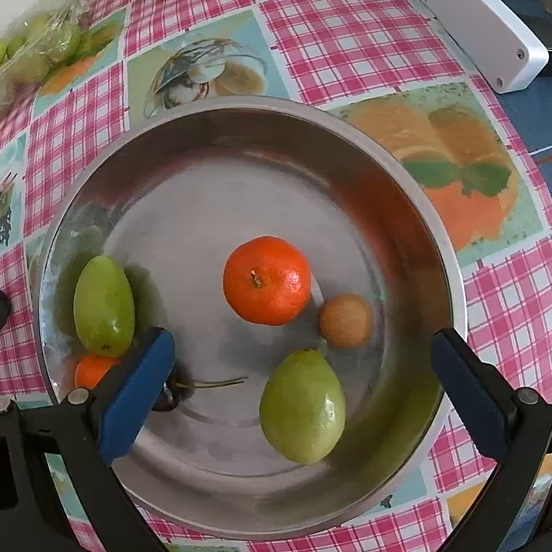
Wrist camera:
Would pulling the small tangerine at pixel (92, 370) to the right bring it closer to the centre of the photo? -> yes
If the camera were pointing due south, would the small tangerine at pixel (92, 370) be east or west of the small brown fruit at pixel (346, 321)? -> east
